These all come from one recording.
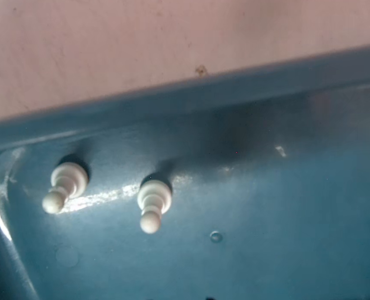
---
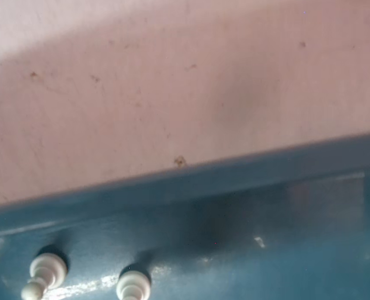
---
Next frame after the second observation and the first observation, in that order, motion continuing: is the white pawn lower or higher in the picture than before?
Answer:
Higher
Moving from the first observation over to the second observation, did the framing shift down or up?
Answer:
Up
